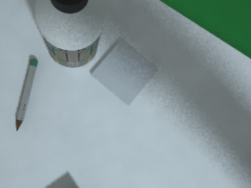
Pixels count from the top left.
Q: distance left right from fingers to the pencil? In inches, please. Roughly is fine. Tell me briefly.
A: About 4 in to the left.
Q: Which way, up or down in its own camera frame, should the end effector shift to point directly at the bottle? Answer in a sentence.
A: I'd say up.
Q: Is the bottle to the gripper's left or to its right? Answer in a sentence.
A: For the bottle, it's left.
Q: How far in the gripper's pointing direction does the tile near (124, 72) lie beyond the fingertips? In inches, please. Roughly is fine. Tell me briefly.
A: Approx. 9 in.
